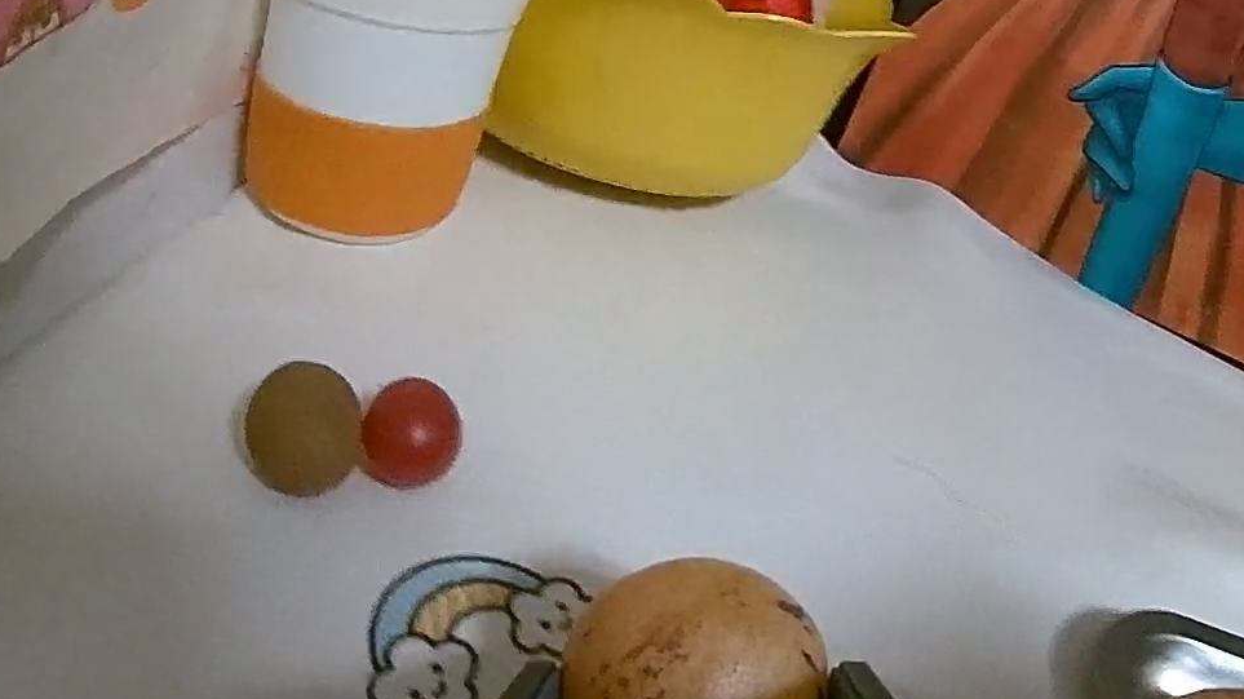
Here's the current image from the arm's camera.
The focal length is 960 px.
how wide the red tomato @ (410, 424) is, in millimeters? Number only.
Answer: 22
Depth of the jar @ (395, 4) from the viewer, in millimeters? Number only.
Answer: 236
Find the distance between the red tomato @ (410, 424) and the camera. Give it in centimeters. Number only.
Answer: 20.4
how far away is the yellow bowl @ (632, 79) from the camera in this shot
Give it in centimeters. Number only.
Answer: 31.9
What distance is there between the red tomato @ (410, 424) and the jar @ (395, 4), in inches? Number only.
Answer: 4.9
